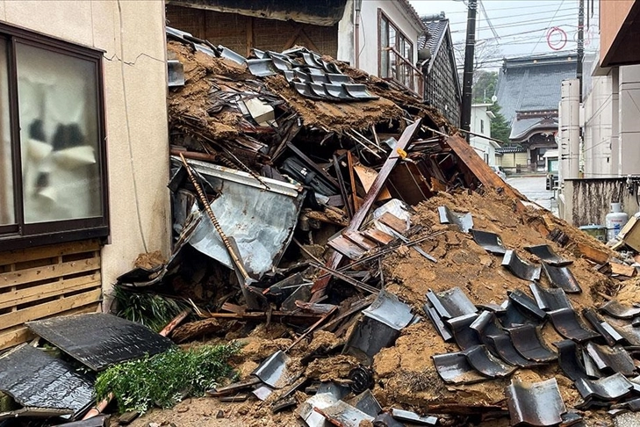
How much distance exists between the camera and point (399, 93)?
33.2 feet

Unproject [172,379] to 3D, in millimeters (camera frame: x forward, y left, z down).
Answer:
(4426, 1243, 1402)

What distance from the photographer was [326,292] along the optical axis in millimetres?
5441

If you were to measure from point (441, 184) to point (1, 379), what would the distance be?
6.01 m

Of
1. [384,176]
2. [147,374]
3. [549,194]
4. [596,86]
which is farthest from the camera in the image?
[549,194]

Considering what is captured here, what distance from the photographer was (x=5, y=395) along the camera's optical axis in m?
4.11

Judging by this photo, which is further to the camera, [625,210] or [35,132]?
[625,210]

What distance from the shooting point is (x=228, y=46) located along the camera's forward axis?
13000 mm

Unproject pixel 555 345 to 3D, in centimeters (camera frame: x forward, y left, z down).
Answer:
(423, -189, 106)

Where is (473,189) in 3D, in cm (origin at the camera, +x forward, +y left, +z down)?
(785, -230, -36)

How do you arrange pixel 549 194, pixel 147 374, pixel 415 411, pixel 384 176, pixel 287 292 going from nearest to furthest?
pixel 415 411
pixel 147 374
pixel 287 292
pixel 384 176
pixel 549 194

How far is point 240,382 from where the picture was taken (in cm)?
444

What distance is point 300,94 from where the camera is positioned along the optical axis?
7891 millimetres

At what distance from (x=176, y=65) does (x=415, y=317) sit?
5.12 meters

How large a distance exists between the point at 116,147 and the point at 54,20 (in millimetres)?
1456

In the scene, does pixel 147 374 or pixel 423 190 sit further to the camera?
pixel 423 190

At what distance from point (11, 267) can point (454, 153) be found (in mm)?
6051

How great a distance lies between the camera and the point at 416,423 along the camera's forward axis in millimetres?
3580

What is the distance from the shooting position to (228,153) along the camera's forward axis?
22.0ft

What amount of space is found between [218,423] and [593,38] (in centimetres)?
1937

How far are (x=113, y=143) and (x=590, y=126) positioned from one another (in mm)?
12470

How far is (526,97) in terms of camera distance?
4031cm

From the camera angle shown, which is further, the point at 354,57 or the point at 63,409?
the point at 354,57
